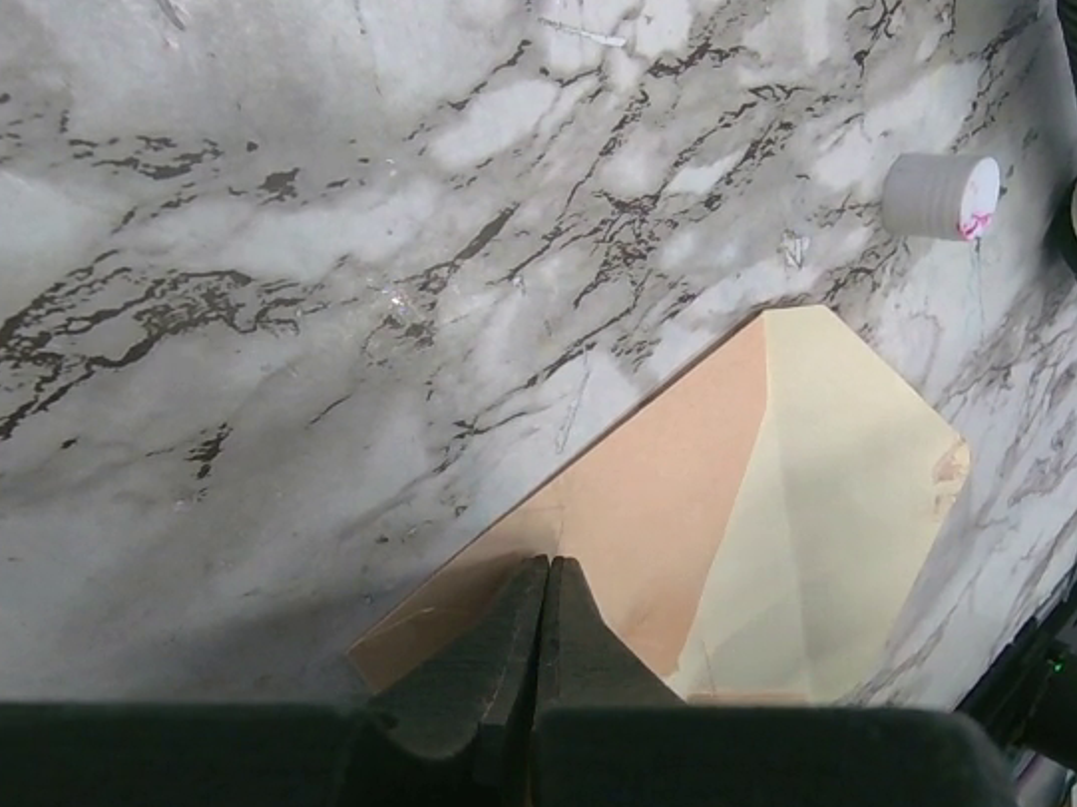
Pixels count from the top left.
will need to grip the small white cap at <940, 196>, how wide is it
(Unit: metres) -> Best guess: 0.019 m.
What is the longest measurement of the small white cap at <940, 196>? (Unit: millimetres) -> I'd say 27 mm.
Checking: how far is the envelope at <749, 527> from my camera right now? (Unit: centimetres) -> Close to 20.2 cm.
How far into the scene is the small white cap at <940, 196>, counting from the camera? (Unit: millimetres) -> Roughly 185 mm from the viewpoint.
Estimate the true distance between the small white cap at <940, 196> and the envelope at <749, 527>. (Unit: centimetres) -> Straight line: 9.2 cm.
